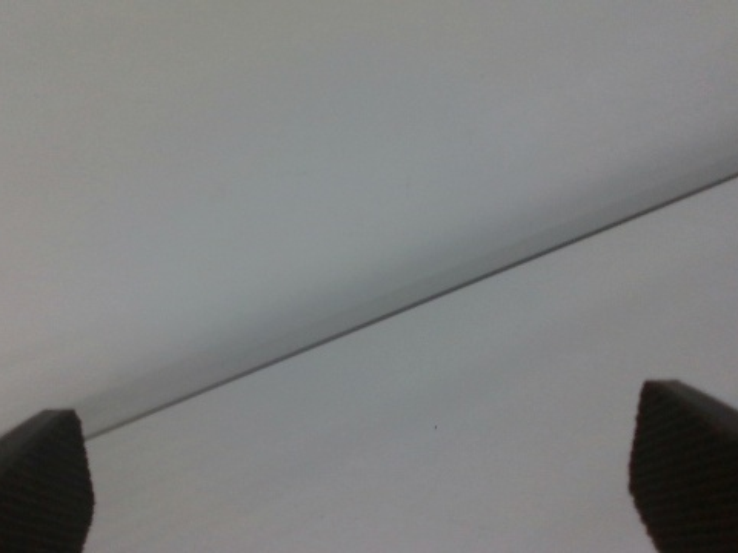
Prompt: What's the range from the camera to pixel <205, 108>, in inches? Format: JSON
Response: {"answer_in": 21.1}

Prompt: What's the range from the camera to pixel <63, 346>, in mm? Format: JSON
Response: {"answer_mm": 613}

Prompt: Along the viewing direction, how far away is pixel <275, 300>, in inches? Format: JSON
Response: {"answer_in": 27.1}

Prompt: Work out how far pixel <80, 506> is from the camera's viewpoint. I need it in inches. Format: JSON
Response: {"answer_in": 4.5}

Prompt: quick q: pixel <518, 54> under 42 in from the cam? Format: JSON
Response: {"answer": true}

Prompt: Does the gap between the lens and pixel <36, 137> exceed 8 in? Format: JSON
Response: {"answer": true}

